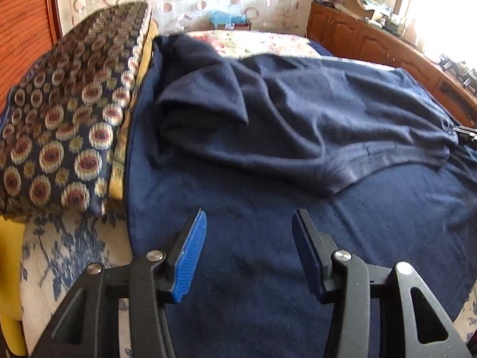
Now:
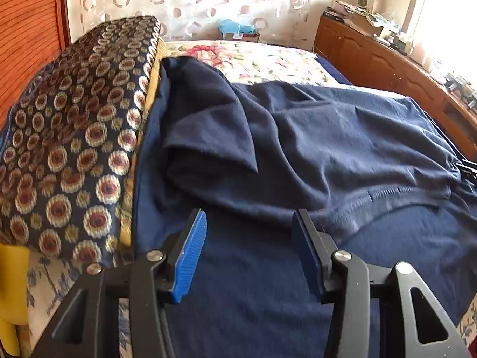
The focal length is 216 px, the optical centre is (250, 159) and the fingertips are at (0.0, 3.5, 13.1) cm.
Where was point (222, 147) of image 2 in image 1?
[213, 99]
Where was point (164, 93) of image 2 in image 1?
[157, 65]
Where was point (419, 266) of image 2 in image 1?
[425, 222]
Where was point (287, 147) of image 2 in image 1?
[279, 104]
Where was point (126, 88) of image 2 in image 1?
[121, 56]
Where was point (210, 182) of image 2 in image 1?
[202, 136]
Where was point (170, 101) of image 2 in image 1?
[163, 74]
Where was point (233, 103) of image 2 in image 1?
[222, 64]
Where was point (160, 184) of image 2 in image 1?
[154, 141]
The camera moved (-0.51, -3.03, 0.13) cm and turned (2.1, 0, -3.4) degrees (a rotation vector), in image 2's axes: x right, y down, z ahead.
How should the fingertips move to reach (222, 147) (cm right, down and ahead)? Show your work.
Match in image 1: (213, 99)
Lens distortion: small
Corrected for the turn = (213, 99) rotated by (-2.1, 0, 3.4) degrees = (217, 105)
Parallax in y = 105 - 147 = -42 px
Pixels from centre = 105 - 159 = -54 px
Depth = (focal length × move down - pixels from centre × move ahead) / parallax = (216 × (-3.03) - (-54) × 0.13) / (-42) = (-654.48 - (-7.02)) / (-42) = -647.46 / (-42) = 15.4 cm
Right of the camera = (x - centre x) × depth / focal length = (222 - 250) × 15.4 / 216 = -2.0 cm
Down from the camera = (y - centre y) × depth / focal length = (147 - 159) × 15.4 / 216 = -0.9 cm
Offset = (right, down, depth) - fingertips = (-2.0, -0.9, 15.4) - (0.0, 3.5, 13.1) = (-2.0, -4.4, 2.3) cm
Between the fingers? no
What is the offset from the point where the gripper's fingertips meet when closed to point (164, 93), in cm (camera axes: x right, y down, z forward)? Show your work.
Match in image 1: (157, 65)
Lens distortion: too large to triangulate
Depth by eye ≈ 19.3 cm
Right of the camera ≈ -8.4 cm
Down from the camera ≈ -6.5 cm
Offset = (right, down, depth) - fingertips = (-8.4, -6.5, 19.3) - (0.0, 3.5, 13.1) = (-8.4, -10.0, 6.2) cm
Between the fingers? no
